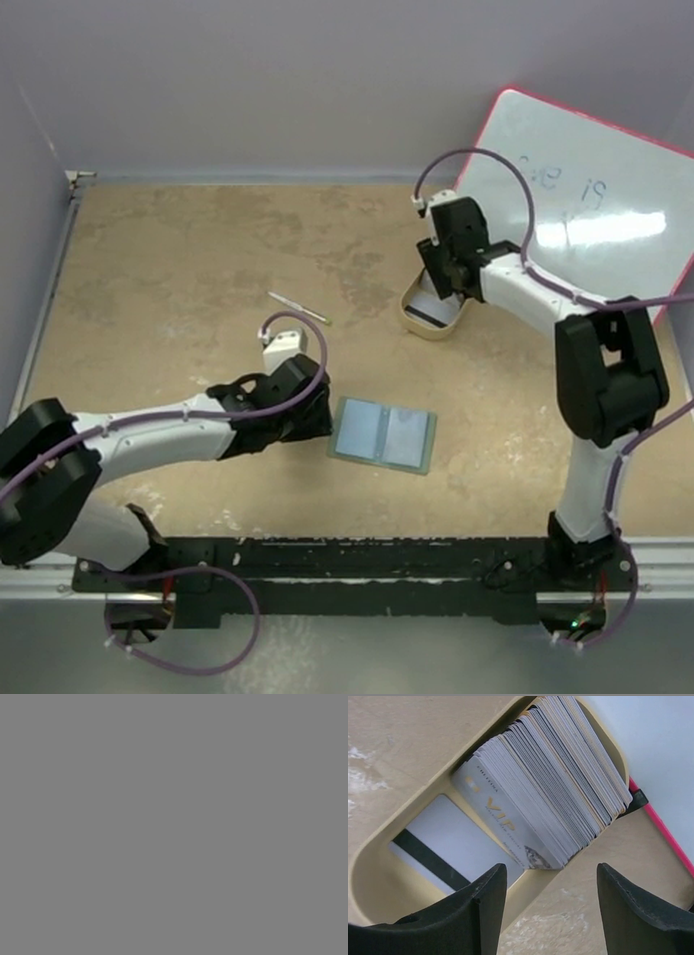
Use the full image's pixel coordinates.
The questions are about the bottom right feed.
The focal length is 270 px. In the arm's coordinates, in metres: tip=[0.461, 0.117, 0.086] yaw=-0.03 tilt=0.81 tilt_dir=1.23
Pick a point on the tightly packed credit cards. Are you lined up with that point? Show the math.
Tightly packed credit cards: pixel (559, 775)
Going straight down, the gripper lands at: (536, 857)
Error right in the picture ~ 0.009 m
Error up in the picture ~ 0.052 m
Picture right, in the arm's axes = (cos(yaw), sin(yaw)) = (cos(-0.03), sin(-0.03)) = (1.000, -0.030)
Picture up, in the arm's axes = (-sin(yaw), cos(yaw)) = (0.030, 1.000)
Move = error right * picture right + error up * picture up = 0.009 * (1.000, -0.030) + 0.052 * (0.030, 1.000) = (0.011, 0.052) m
Target = tip + move = (0.461, 0.117) + (0.011, 0.052) = (0.472, 0.169) m
Length of the move = sqrt(0.011**2 + 0.052**2) = 0.053 m
Lined up (within 0.02 m)? 0.053 >= 0.02, so no
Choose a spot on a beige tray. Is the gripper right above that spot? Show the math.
Beige tray: pixel (364, 874)
Going straight down, the gripper lands at: (536, 857)
Error right in the picture ~ -0.106 m
Error up in the picture ~ -0.007 m
Picture right, in the arm's axes = (cos(yaw), sin(yaw)) = (cos(-0.03), sin(-0.03)) = (1.000, -0.030)
Picture up, in the arm's axes = (-sin(yaw), cos(yaw)) = (0.030, 1.000)
Move = error right * picture right + error up * picture up = -0.106 * (1.000, -0.030) + (-0.007) * (0.030, 1.000) = (-0.106, -0.004) m
Target = tip + move = (0.461, 0.117) + (-0.106, -0.004) = (0.355, 0.113) m
Length of the move = sqrt((-0.106)**2 + (-0.004)**2) = 0.106 m
Lined up (within 0.02 m)? 0.106 >= 0.02, so no
